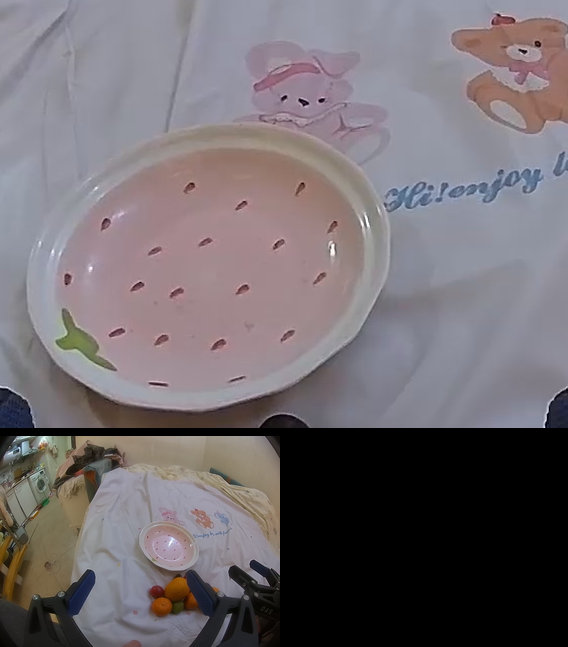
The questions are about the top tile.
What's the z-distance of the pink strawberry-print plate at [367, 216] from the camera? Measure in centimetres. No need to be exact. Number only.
34
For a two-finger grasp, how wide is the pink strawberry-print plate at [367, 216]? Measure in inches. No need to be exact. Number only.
8
